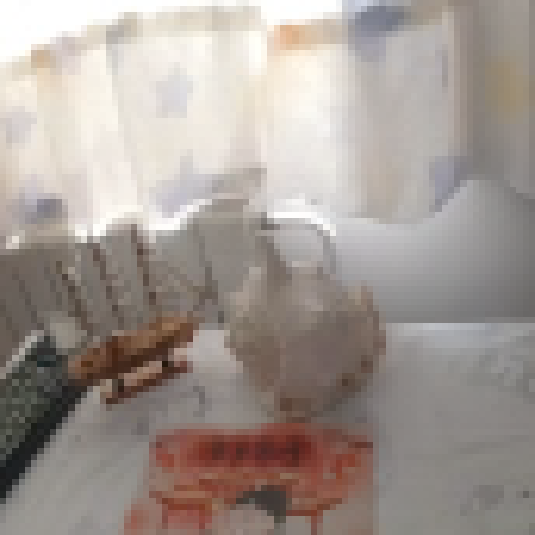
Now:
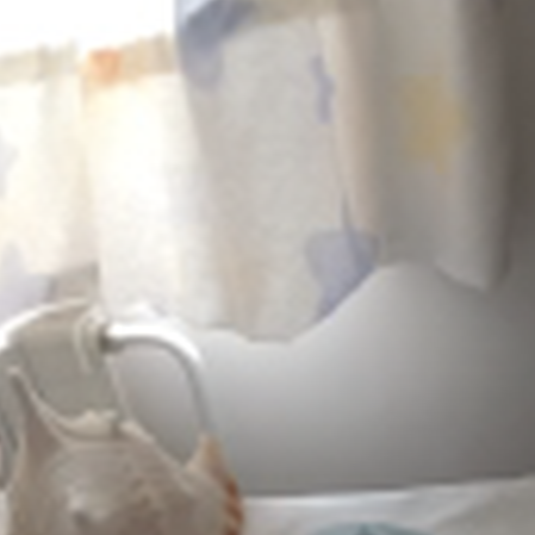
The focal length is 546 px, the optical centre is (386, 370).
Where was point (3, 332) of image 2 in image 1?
[178, 217]
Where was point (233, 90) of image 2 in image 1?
[390, 66]
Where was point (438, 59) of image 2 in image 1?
[517, 50]
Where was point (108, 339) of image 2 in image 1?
[268, 220]
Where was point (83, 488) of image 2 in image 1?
[314, 301]
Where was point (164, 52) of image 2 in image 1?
[332, 30]
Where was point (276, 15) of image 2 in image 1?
[419, 20]
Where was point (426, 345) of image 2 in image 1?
[493, 236]
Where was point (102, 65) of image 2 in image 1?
[286, 34]
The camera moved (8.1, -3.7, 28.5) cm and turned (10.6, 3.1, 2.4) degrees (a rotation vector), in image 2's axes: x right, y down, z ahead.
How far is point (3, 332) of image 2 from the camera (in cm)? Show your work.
In image 1: (178, 217)
Lens distortion: too large to triangulate
Estimated depth ~ 54.9 cm
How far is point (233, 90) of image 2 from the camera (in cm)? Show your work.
In image 1: (390, 66)
Lens distortion: too large to triangulate
Estimated depth ~ 39.1 cm
